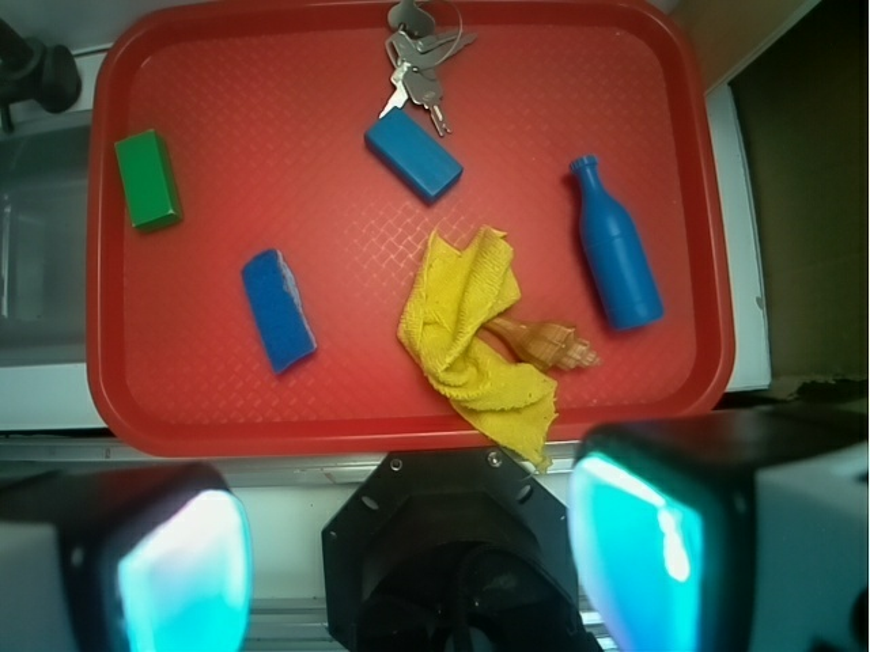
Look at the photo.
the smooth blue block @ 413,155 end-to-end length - 6.4cm.
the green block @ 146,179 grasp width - 3.2cm.
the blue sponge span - 7.3cm.
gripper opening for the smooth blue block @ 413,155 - 3.3cm.
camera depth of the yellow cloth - 27.6cm.
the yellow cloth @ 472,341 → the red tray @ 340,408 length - 9.3cm.
